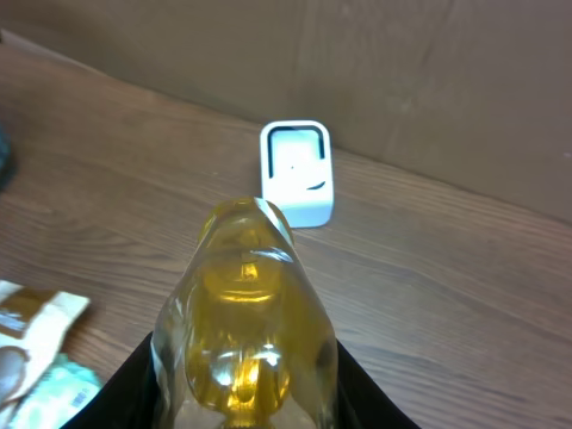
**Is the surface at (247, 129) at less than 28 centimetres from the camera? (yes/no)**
No.

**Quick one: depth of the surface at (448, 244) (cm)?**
~53.1 centimetres.

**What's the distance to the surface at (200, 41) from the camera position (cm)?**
~52.6 centimetres.

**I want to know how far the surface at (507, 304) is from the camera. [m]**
~0.496 metres.

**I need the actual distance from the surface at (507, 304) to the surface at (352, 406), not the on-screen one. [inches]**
~20.0 inches.

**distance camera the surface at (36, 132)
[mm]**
~580 millimetres.

